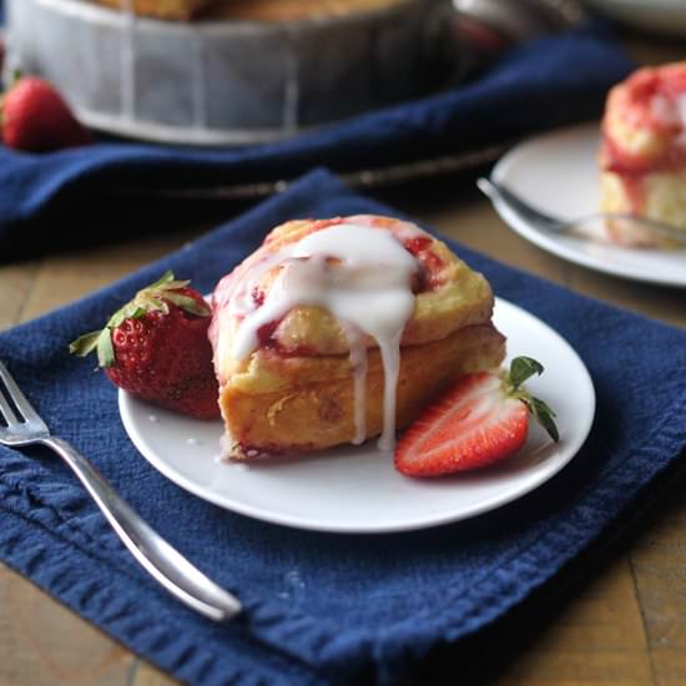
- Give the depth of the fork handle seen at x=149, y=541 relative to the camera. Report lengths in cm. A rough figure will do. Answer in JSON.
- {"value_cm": 58}
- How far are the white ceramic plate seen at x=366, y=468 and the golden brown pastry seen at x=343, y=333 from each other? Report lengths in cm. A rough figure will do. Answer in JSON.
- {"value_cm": 5}
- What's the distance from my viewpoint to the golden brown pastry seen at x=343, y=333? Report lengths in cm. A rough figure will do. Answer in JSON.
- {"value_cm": 61}
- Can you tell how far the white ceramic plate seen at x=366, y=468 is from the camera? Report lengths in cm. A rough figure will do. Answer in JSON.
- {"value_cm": 61}
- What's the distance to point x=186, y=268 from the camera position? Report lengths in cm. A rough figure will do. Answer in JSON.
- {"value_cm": 75}
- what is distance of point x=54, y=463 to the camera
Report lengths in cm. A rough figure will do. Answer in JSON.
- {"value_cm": 63}
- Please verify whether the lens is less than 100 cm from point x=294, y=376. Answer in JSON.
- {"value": true}
